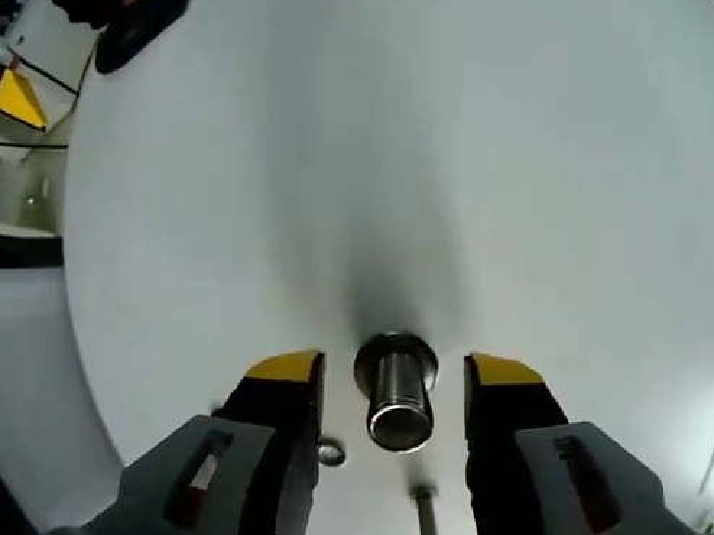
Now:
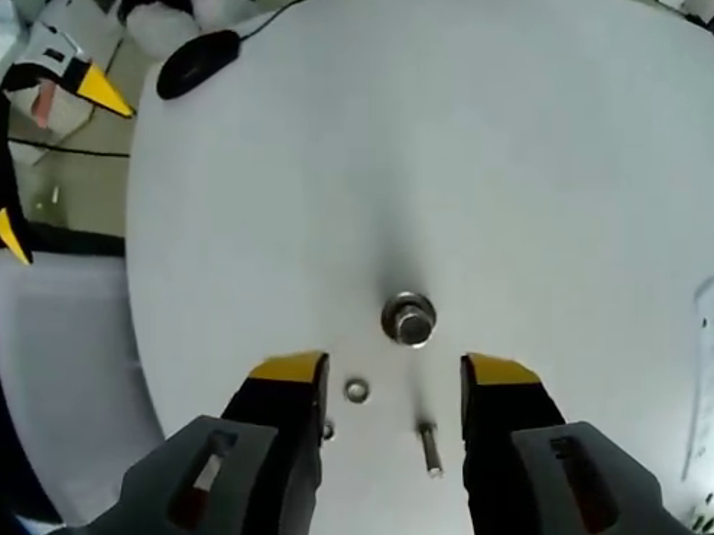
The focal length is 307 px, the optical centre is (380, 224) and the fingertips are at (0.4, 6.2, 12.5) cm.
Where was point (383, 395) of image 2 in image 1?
[364, 459]
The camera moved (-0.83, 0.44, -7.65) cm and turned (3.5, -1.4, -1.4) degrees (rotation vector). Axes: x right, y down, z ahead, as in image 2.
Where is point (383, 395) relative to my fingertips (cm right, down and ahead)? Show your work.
Match in image 1: (364, 459)
Lens distortion: too large to triangulate
Depth ≈ 20.2 cm
Right of the camera ≈ 0.2 cm
Down from the camera ≈ 12.7 cm
Offset = (right, down, depth) - fingertips = (0.2, 12.7, 20.2) - (0.4, 6.2, 12.5) = (-0.2, 6.5, 7.7) cm
Would closing now pinch that exact spot? no
